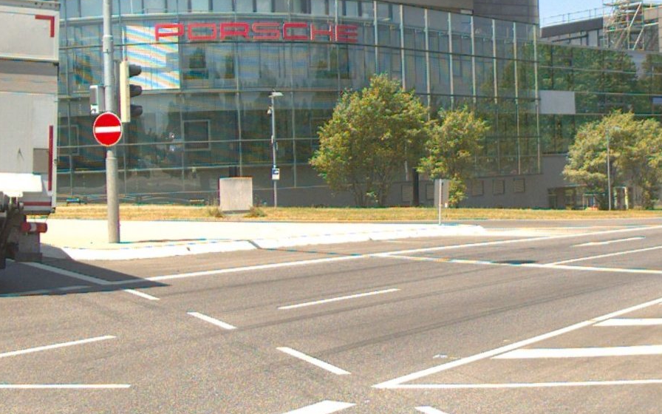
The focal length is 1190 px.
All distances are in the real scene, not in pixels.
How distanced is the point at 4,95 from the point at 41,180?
1082 mm

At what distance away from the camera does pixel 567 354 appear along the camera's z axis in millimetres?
10906

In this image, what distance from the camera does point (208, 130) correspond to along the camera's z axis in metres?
55.2

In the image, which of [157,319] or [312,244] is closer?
[157,319]

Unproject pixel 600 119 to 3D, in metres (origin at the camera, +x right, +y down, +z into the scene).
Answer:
(15.78, -4.87, 69.33)

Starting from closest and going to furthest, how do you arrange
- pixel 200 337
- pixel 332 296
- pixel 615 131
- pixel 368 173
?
pixel 200 337 < pixel 332 296 < pixel 368 173 < pixel 615 131

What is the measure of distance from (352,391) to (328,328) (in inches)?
148

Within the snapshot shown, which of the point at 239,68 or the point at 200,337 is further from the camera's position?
the point at 239,68

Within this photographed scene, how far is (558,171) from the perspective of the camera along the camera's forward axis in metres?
75.5

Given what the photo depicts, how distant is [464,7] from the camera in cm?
7772

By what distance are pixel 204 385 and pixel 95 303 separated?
5981 mm

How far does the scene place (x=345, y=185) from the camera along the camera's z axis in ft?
172

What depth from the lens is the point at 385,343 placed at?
1152cm

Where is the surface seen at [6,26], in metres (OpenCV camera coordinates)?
(-3.96, -2.10, 14.62)

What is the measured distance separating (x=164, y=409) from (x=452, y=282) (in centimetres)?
1053

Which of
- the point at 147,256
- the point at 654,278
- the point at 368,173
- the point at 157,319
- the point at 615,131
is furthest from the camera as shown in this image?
the point at 615,131

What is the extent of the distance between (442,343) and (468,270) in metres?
8.79

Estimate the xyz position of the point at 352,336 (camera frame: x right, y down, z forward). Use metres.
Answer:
(0.22, 1.24, 12.00)

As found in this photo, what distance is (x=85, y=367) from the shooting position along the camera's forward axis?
32.7 feet

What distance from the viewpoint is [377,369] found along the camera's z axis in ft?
32.6

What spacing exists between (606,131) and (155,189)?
27.3m

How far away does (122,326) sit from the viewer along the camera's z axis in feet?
41.5

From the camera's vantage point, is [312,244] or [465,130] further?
[465,130]
